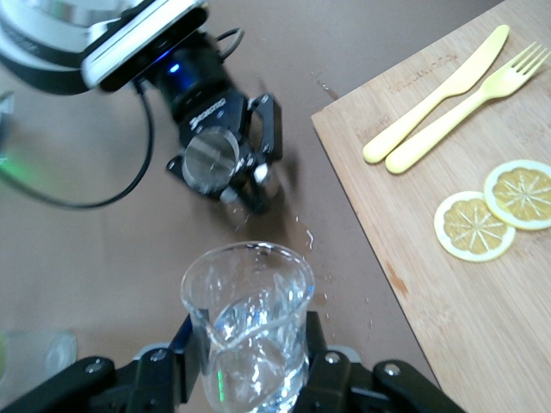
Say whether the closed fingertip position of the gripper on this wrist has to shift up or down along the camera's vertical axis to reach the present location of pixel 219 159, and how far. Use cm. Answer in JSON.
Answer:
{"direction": "up", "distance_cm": 9.8}

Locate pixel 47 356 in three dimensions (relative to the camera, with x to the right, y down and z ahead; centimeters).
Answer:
(-28.7, 18.6, 41.2)

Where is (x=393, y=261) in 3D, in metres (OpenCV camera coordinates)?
(0.101, 0.047, 0.291)

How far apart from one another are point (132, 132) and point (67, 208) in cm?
16.6

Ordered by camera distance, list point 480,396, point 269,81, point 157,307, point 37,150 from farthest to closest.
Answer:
point 37,150, point 269,81, point 157,307, point 480,396

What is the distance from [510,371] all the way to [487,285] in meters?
0.061

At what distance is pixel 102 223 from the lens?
493mm

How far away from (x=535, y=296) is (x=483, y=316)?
0.038 metres

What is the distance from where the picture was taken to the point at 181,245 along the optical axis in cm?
41.8

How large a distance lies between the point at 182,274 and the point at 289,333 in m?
0.297

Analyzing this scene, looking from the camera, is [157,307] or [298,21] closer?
[157,307]

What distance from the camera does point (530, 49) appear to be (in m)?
0.289

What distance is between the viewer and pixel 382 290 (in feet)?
0.999

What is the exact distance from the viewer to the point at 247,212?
1.279 ft

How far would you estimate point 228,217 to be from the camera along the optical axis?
1.309 feet

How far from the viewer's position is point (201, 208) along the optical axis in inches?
16.58

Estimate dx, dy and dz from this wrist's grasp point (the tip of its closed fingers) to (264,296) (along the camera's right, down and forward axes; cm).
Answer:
(0.4, -1.6, 0.2)

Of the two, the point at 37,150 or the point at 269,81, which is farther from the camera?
the point at 37,150

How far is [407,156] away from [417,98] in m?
0.064

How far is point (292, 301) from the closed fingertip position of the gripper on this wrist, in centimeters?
2.3

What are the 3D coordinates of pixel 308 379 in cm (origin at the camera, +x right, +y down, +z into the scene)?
(1.0, 5.4, 10.4)

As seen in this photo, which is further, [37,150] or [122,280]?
[37,150]

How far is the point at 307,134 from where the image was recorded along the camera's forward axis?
38.5 cm

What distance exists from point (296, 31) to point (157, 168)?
0.267 metres

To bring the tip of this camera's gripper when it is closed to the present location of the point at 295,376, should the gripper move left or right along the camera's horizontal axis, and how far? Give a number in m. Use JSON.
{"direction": "right", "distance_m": 0.018}

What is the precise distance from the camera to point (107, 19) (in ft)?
0.896

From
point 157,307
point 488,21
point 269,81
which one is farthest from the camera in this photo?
point 269,81
